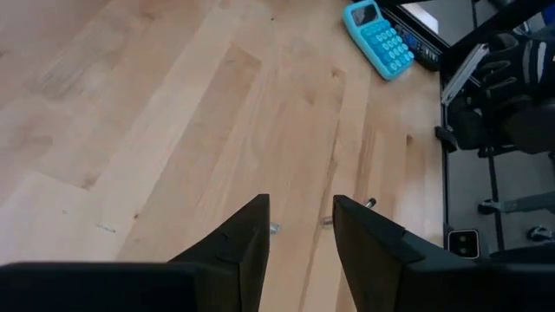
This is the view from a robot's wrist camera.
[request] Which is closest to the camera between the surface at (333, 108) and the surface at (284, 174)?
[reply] the surface at (284, 174)
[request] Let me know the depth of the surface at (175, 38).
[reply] 0.347 m
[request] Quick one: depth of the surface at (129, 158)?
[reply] 0.274 m
